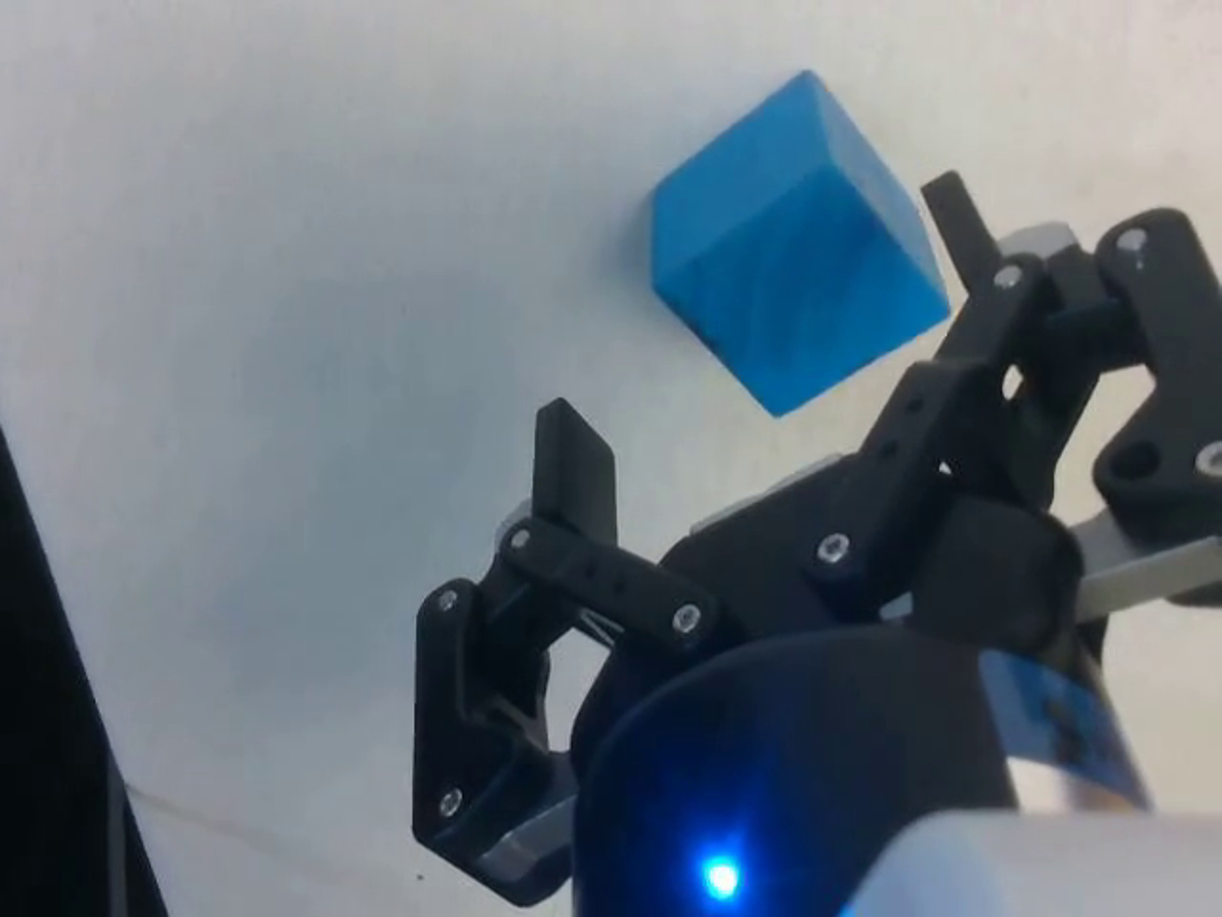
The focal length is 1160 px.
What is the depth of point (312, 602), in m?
0.41
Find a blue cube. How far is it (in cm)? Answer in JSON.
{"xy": [791, 243], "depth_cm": 25.3}
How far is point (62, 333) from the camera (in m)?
0.34
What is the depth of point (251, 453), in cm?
36.6
